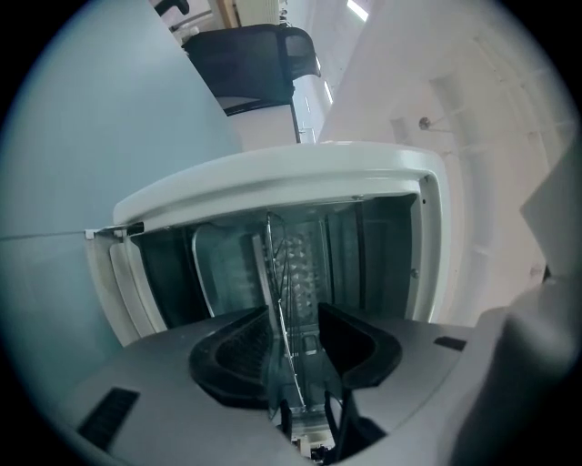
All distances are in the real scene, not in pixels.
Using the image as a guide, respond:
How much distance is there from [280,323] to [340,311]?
30.4cm

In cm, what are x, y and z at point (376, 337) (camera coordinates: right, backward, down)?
(3.4, -4.4, 4.1)

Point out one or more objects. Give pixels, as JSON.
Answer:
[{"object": "wire rack", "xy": [275, 272]}]

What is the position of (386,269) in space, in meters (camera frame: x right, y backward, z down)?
(0.085, -0.110, 0.030)

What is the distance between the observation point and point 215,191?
0.060m

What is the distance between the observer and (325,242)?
0.998 ft

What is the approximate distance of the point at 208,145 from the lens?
24.1cm

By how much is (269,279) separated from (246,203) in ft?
0.899

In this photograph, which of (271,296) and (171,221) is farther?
(271,296)

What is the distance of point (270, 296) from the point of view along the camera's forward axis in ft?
1.012

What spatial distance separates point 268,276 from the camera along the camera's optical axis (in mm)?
308

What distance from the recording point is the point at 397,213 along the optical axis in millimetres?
88

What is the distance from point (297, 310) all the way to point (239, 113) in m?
0.800

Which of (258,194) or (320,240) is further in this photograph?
(320,240)

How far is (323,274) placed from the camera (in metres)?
0.324

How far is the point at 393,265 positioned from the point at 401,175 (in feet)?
0.243

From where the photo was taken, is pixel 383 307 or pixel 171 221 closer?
pixel 171 221

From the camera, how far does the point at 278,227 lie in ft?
1.011
